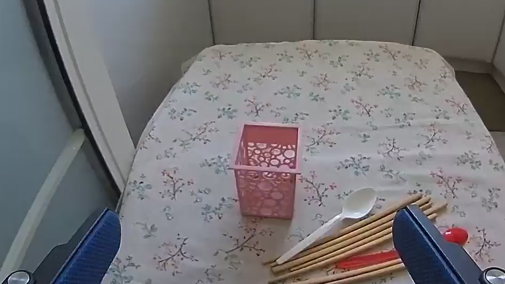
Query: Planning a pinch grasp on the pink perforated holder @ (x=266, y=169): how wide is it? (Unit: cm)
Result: 7.3
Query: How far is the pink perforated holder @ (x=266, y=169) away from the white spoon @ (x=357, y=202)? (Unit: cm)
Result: 15.2
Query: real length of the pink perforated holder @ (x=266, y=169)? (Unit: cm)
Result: 11.9
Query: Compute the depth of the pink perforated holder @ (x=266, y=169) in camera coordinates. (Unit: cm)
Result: 34.9
